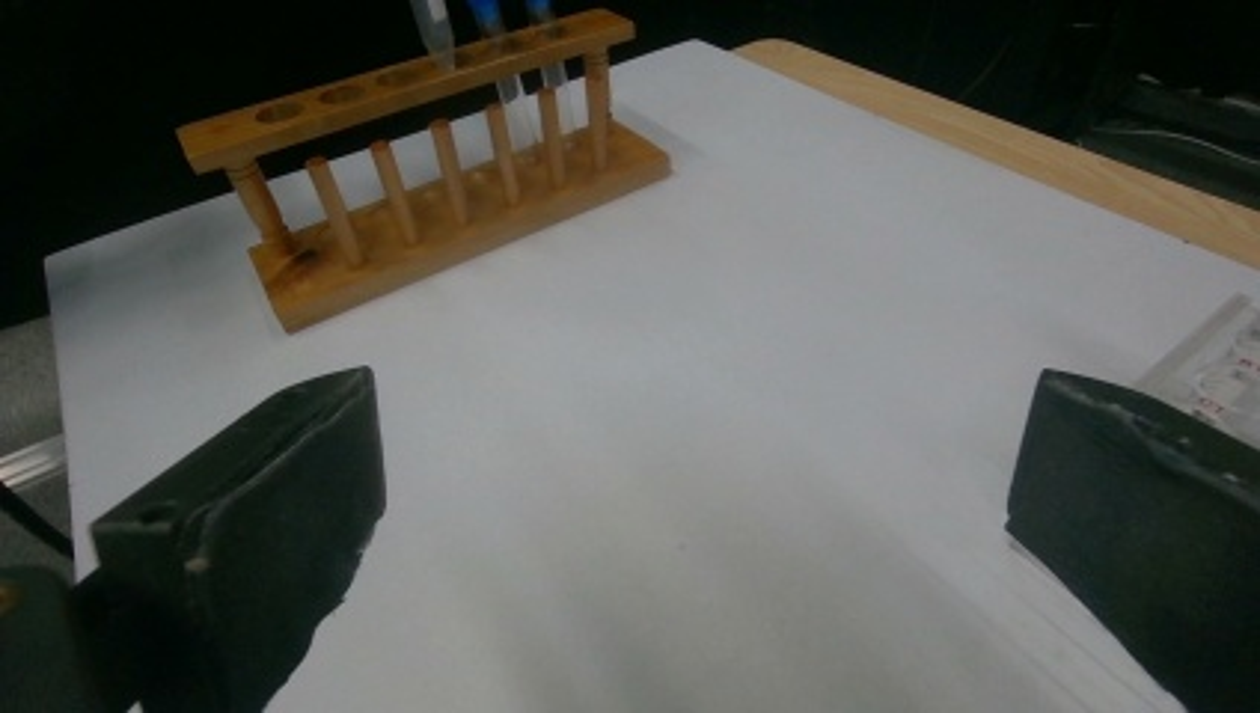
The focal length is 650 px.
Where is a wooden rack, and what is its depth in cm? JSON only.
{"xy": [331, 265], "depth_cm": 33.6}
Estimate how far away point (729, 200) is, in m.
0.386
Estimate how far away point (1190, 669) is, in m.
0.065
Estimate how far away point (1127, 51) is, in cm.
137.5
